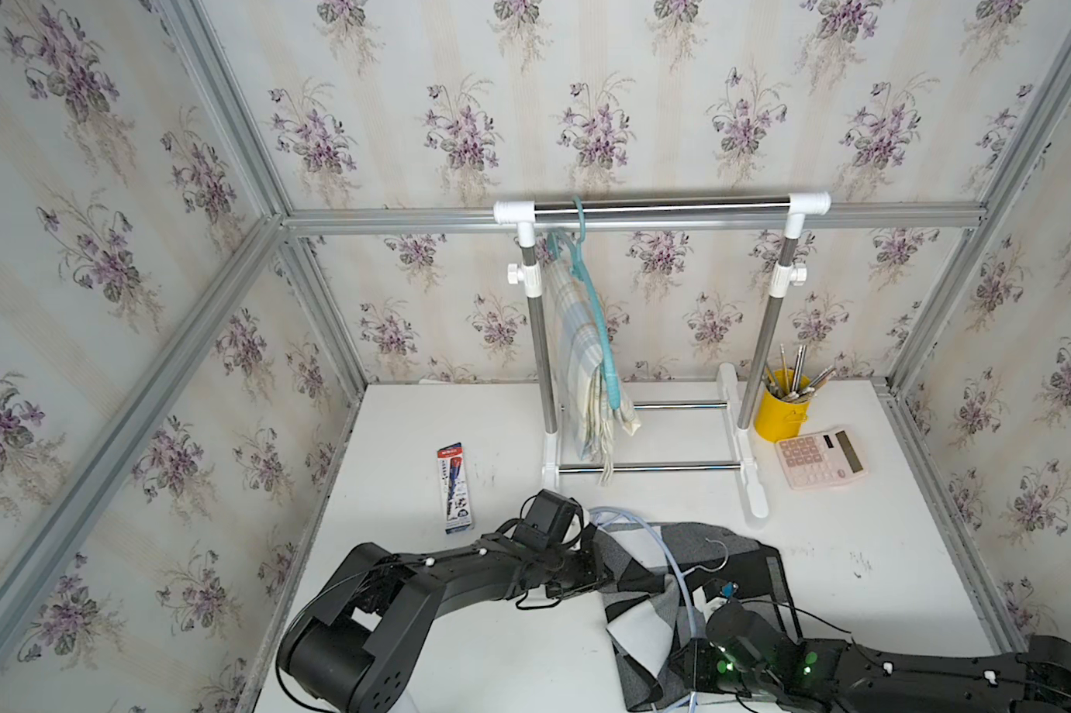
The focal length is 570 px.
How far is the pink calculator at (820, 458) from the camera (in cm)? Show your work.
Real span ≈ 14.2 cm
Endpoints: (783, 466), (858, 451)
Span in the image = √((858 − 783)² + (466 − 451)²) = 76 px
Distance = focal length × real span ÷ span in the image = 570 × 14.2 ÷ 76 = 106.5 cm
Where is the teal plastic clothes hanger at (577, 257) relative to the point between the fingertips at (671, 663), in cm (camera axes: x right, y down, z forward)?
-13.6, -58.5, -3.8
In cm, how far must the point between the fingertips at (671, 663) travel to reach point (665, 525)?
24.0
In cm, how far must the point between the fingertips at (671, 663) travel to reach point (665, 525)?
24.0
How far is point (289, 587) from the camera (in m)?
0.976
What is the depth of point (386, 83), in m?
0.831
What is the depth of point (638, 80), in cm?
84.3
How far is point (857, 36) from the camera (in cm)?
79.9
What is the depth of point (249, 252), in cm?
86.4
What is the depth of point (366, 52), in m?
0.799
